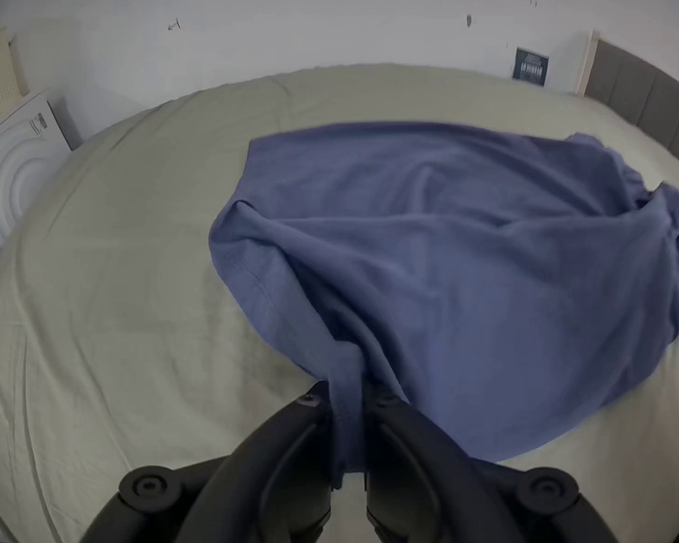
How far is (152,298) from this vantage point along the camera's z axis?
0.18 meters

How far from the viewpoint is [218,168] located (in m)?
0.28

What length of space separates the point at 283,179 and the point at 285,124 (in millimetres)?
157

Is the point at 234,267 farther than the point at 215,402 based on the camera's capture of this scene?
Yes

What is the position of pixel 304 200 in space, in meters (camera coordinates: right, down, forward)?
(-0.032, -0.064, 0.229)

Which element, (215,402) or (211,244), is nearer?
(215,402)

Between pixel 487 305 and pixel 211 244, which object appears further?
pixel 211 244

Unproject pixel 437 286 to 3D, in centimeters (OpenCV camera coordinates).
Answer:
(6.9, 1.0, 17.5)

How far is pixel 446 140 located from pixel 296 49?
734 millimetres

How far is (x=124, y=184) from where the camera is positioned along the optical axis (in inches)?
11.83

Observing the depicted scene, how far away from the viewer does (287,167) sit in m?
0.26

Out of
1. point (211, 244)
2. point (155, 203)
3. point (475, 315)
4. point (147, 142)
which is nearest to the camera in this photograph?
point (475, 315)

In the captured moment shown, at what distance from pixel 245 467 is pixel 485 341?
0.16m

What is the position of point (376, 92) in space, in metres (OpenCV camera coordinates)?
(0.068, -0.344, 0.426)

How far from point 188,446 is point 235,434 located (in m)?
0.04

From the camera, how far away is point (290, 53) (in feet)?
2.13

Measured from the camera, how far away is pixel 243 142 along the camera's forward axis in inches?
12.47

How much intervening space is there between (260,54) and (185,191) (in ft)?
2.38

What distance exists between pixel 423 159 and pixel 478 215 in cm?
8.2

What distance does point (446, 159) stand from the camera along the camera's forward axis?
23.8 cm

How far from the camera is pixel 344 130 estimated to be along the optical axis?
0.28 m

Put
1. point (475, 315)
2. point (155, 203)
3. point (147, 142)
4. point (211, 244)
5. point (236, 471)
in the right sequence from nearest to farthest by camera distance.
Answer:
point (236, 471)
point (475, 315)
point (211, 244)
point (155, 203)
point (147, 142)

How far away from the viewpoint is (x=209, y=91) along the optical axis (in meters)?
0.60
